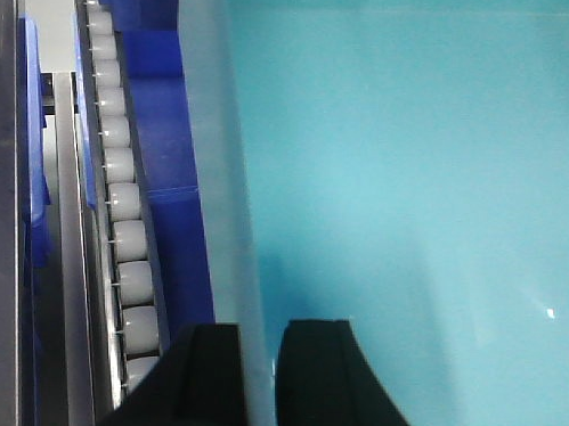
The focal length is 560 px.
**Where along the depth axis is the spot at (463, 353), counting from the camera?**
Approx. 221mm.

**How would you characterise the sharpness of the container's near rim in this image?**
Blurred and out of focus

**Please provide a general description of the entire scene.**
The view looks down into a smooth light blue container that fills most of the picture and appears to have nothing in it. Along the left side there is a row of pale rollers beside darker rails and deep blue surfaces. Two dark gripper tips protrude from the bottom edge.

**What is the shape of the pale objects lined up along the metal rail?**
Rounded, like short cylinders

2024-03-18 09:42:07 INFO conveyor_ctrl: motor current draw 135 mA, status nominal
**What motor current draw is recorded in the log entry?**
135 mA

